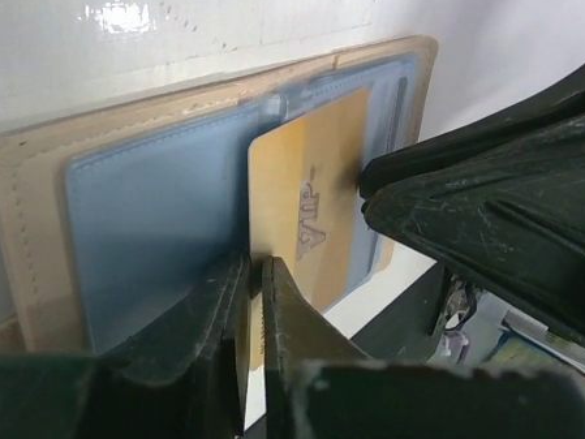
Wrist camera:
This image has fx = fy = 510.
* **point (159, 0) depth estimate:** 9.7 cm
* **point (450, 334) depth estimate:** 46.6 cm
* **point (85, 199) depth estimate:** 10.0 cm
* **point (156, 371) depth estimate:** 6.8 cm
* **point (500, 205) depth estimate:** 14.9 cm
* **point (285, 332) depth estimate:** 8.7 cm
